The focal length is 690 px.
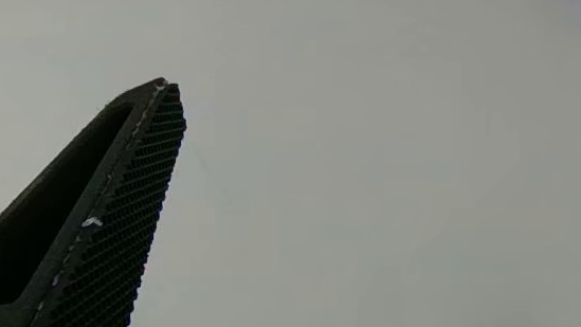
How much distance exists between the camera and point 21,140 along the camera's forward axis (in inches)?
12.55

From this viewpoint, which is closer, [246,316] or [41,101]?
[246,316]

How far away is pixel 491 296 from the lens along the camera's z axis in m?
0.26

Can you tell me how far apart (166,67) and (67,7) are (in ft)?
0.27

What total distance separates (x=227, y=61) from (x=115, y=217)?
27.0cm

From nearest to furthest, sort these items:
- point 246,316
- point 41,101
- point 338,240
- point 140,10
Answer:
point 246,316 → point 338,240 → point 41,101 → point 140,10

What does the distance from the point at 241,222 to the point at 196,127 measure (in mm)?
63

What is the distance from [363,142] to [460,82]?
74 mm

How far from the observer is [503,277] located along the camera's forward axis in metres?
0.26

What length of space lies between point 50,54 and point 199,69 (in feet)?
0.25

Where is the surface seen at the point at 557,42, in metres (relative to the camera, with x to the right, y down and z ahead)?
(0.157, -0.071, 0.386)

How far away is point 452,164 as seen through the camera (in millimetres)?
310

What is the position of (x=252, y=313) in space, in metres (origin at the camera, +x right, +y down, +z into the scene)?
(-0.012, 0.053, 0.253)

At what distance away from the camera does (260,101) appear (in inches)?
13.42

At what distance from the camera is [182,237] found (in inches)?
10.99

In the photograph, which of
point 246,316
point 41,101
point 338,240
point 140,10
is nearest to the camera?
point 246,316

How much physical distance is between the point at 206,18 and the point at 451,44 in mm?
139

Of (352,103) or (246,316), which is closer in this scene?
(246,316)

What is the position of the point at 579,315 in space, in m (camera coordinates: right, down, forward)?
(0.109, 0.058, 0.250)

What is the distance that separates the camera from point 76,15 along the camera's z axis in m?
0.39

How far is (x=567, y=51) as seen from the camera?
14.97 inches

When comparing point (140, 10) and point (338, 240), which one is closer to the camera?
point (338, 240)

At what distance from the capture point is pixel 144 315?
0.831 feet
